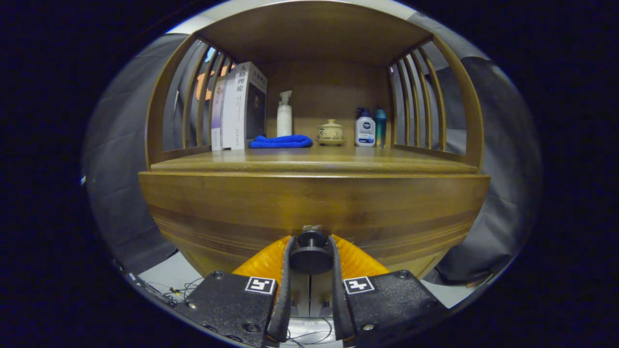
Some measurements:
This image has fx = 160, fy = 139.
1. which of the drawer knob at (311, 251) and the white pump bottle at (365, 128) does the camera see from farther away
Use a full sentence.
Of the pair the drawer knob at (311, 251) and the white pump bottle at (365, 128), the one farther out is the white pump bottle.
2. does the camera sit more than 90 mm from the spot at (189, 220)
Yes
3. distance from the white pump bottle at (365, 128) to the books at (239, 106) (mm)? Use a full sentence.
Going straight from the white pump bottle at (365, 128) to the books at (239, 106) covers 360 mm.
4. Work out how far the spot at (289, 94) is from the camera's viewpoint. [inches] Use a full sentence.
The depth of the spot at (289, 94) is 16.8 in.
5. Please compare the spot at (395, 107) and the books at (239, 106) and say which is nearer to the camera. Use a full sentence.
In the depth comparison of the spot at (395, 107) and the books at (239, 106), the closer one is the books at (239, 106).
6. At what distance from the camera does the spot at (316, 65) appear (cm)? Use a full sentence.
From the lens, the spot at (316, 65) is about 40.6 cm away.
